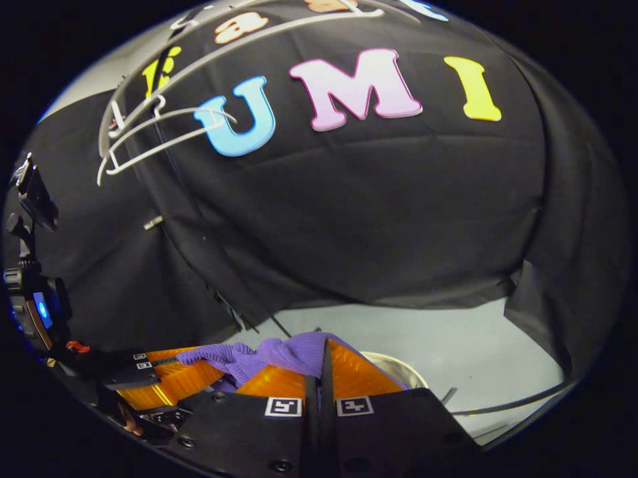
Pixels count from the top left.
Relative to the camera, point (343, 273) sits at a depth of 0.958m.
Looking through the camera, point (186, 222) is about 0.850m away.
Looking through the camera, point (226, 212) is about 0.825m away.
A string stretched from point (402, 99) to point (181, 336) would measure 1.683m.
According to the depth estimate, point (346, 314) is 1.142m from the camera.
